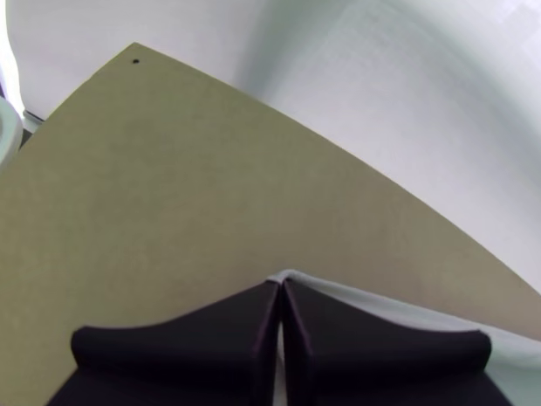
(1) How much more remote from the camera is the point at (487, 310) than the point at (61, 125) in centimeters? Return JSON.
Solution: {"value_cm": 8.0}
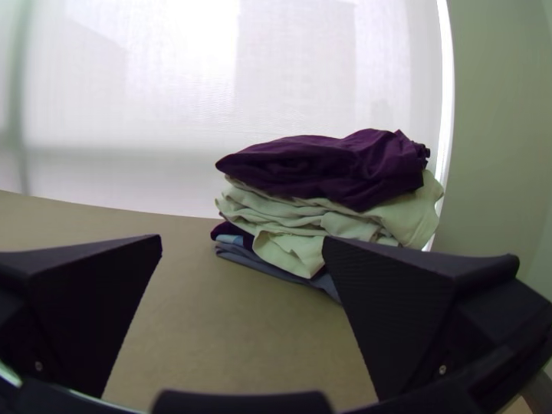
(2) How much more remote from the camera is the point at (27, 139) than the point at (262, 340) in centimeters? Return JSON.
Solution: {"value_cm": 29.0}
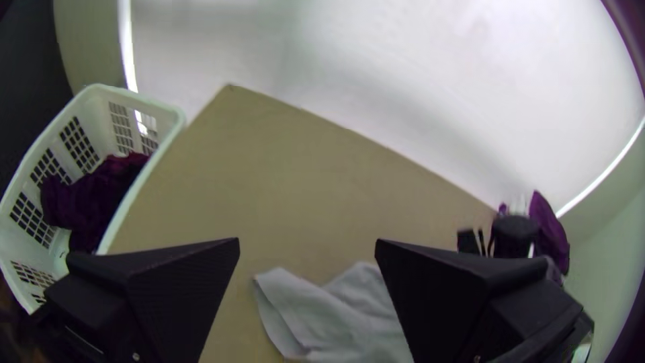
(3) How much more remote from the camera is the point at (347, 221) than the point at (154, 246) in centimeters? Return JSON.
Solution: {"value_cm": 12.8}
